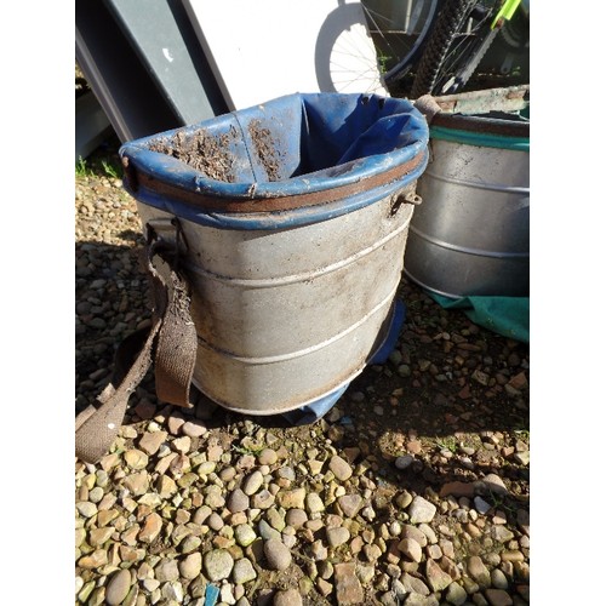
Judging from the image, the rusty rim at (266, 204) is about 331 millimeters long.
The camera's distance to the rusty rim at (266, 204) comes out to 786 millimeters.
